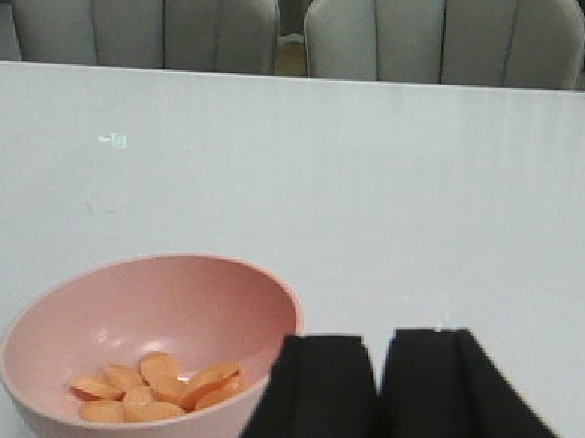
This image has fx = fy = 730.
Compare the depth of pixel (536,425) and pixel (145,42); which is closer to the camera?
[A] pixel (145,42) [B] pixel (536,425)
[B]
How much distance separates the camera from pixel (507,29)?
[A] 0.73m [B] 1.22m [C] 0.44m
[B]
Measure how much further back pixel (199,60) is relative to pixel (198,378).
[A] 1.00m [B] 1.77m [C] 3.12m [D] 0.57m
[A]
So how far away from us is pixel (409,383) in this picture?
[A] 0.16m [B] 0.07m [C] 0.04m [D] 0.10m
[D]
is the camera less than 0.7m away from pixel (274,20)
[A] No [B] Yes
[A]
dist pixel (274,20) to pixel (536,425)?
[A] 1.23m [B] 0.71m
[A]
